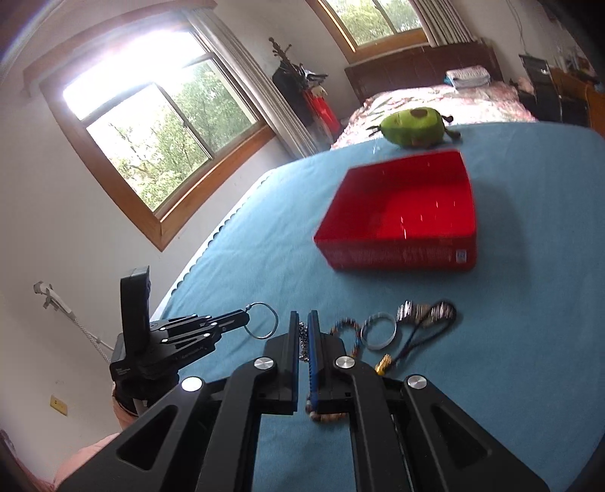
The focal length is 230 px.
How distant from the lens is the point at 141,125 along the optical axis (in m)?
1.168

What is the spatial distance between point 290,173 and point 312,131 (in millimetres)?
1676

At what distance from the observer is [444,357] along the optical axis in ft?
0.703

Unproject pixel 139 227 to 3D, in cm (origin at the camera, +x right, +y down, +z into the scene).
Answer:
(-103.1, -19.9, 120.7)

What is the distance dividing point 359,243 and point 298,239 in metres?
0.221

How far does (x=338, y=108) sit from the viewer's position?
8.096 feet

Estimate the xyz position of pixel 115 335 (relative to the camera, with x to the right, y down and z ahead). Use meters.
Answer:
(-1.185, 0.488, 1.059)

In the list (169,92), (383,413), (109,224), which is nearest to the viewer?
(383,413)

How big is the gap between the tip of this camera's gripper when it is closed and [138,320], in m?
0.159

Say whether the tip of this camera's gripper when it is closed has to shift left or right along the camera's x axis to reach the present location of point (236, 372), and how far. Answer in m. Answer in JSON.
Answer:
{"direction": "left", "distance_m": 0.024}

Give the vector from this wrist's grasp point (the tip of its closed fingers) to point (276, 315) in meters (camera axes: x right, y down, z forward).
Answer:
(-0.047, 0.064, 0.272)

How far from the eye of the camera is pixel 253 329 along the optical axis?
0.408m

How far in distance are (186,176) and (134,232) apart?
590 mm

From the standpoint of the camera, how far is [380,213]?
1.424 feet

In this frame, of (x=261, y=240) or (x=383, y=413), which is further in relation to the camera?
(x=261, y=240)

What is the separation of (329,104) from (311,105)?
21.73 inches

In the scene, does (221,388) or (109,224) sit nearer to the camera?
(221,388)

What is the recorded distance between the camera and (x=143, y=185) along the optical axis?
1262 mm

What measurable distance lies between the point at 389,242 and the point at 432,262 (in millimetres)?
69

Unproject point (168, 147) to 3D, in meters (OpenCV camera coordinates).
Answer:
(-0.985, -0.816, 1.367)

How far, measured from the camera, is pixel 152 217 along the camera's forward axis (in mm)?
1270

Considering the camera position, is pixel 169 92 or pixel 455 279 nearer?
pixel 455 279

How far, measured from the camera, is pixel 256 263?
0.553m

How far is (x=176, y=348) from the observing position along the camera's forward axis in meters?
0.194

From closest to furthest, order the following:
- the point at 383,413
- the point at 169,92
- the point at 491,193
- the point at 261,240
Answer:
1. the point at 383,413
2. the point at 491,193
3. the point at 261,240
4. the point at 169,92

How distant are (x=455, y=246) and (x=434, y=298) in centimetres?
7.4

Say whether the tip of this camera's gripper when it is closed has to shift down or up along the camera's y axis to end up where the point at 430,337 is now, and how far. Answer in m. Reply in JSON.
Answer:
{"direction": "down", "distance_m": 0.057}
